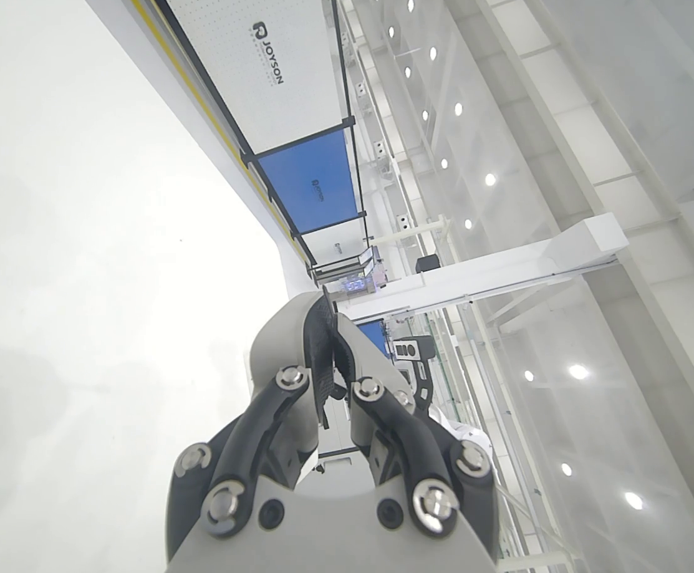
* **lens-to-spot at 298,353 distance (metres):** 0.10
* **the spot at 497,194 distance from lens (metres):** 4.44
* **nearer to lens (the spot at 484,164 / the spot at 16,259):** spot at 16,259
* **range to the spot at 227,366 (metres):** 0.37
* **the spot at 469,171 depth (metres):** 4.74
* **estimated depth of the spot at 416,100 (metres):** 5.59
